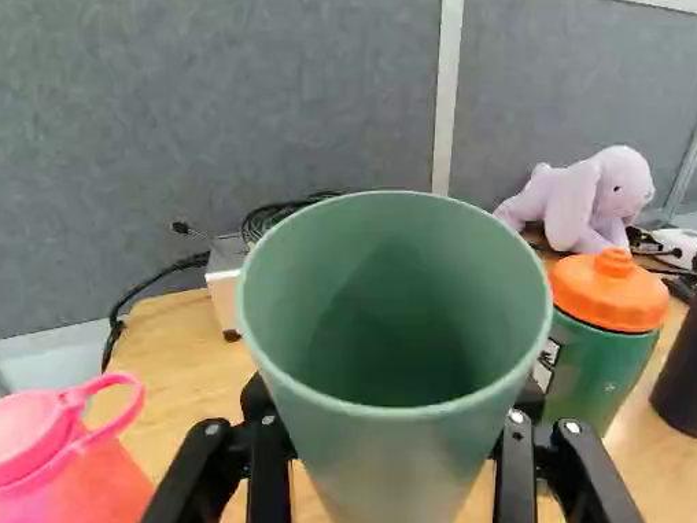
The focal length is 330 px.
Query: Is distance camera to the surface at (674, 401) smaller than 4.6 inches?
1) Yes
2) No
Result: 2
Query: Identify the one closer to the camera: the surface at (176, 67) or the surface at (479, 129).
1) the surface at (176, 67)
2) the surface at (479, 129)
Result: 1
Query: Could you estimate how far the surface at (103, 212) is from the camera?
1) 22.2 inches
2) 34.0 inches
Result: 1
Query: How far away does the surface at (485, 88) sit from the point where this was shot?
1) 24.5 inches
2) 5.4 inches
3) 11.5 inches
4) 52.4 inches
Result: 1
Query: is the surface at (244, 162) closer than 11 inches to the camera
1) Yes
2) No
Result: 2
